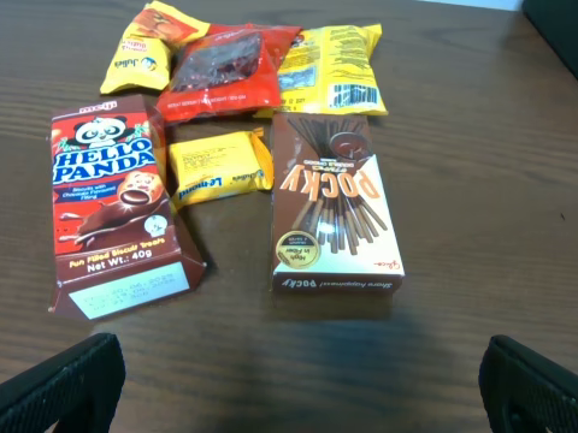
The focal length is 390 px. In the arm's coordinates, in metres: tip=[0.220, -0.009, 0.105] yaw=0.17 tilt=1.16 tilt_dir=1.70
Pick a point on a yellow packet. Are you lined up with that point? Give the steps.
Yellow packet: pixel (222, 162)
Going straight down, the gripper lands: below the picture
Error right in the picture ≈ -0.044 m
Error up in the picture ≈ 0.164 m
Picture right, in the arm's axes = (cos(yaw), sin(yaw)) = (cos(0.17), sin(0.17)) = (0.986, 0.169)
Picture up, in the arm's axes = (-sin(yaw), cos(yaw)) = (-0.169, 0.986)
Move = error right × picture right + error up × picture up = -0.044 × (0.986, 0.169) + 0.164 × (-0.169, 0.986) = (-0.071, 0.154) m
Target = tip + move = (0.220, -0.009) + (-0.071, 0.154) = (0.149, 0.145) m
Distance to move = √((-0.071)² + 0.154²) = 0.170 m
Lined up (within 0.02 m)? 0.170 ≥ 0.02, so no
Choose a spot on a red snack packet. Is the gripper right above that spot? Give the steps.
Red snack packet: pixel (225, 76)
Going straight down, the gripper lands: below the picture
Error right in the picture ≈ -0.053 m
Error up in the picture ≈ 0.254 m
Picture right, in the arm's axes = (cos(yaw), sin(yaw)) = (cos(0.17), sin(0.17)) = (0.986, 0.169)
Picture up, in the arm's axes = (-sin(yaw), cos(yaw)) = (-0.169, 0.986)
Move = error right × picture right + error up × picture up = -0.053 × (0.986, 0.169) + 0.254 × (-0.169, 0.986) = (-0.095, 0.241) m
Target = tip + move = (0.220, -0.009) + (-0.095, 0.241) = (0.125, 0.232) m
Distance to move = √((-0.095)² + 0.241²) = 0.259 m
Lined up (within 0.02 m)? 0.259 ≥ 0.02, so no
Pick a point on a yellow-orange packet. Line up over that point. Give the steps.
Yellow-orange packet: pixel (160, 25)
Going straight down, the gripper lands: below the picture
Error right in the picture ≈ -0.125 m
Error up in the picture ≈ 0.338 m
Picture right, in the arm's axes = (cos(yaw), sin(yaw)) = (cos(0.17), sin(0.17)) = (0.986, 0.169)
Picture up, in the arm's axes = (-sin(yaw), cos(yaw)) = (-0.169, 0.986)
Move = error right × picture right + error up × picture up = -0.125 × (0.986, 0.169) + 0.338 × (-0.169, 0.986) = (-0.180, 0.312) m
Target = tip + move = (0.220, -0.009) + (-0.180, 0.312) = (0.040, 0.303) m
Distance to move = √((-0.180)² + 0.312²) = 0.360 m
Lined up to begin with (within 0.02 m)? 0.360 ≥ 0.02, so no
